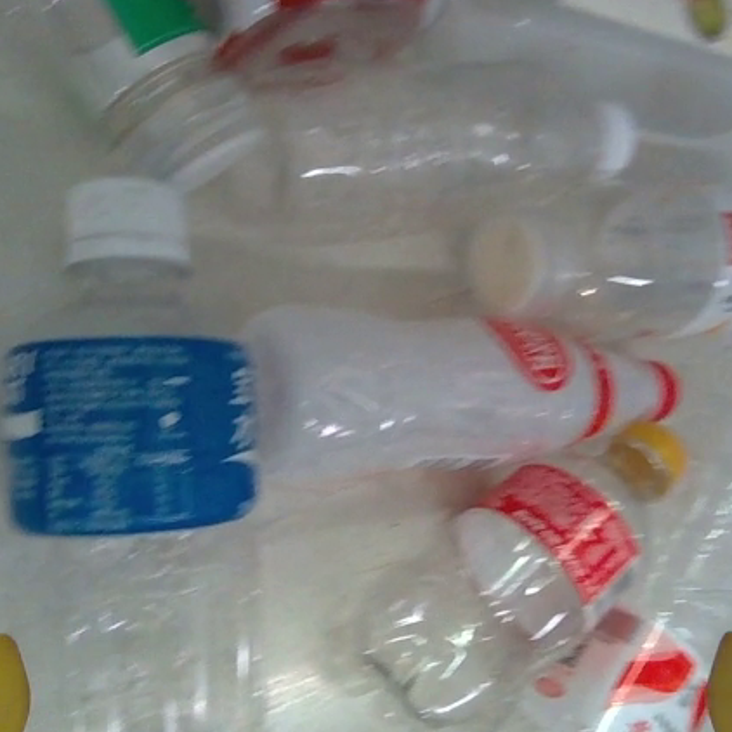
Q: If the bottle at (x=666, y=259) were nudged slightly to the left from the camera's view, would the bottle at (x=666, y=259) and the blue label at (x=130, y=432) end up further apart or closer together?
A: Closer together.
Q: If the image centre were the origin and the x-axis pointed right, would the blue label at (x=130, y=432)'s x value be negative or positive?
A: Negative.
